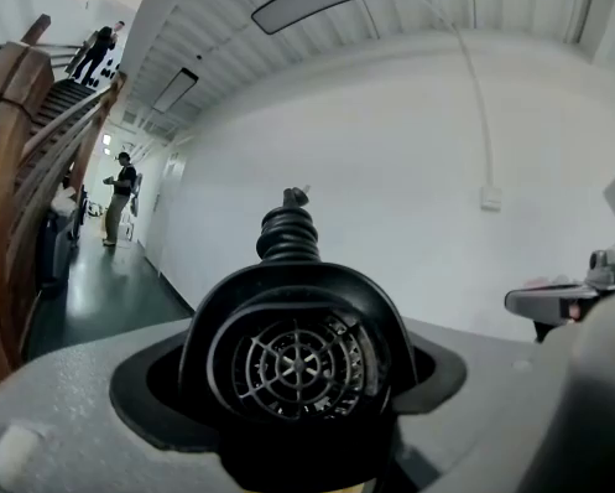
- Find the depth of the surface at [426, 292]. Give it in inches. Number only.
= 27.7
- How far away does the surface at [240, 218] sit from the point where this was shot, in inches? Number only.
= 54.1
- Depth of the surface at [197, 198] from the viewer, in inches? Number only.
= 71.4
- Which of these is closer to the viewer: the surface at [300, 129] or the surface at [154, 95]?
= surface at [300, 129]
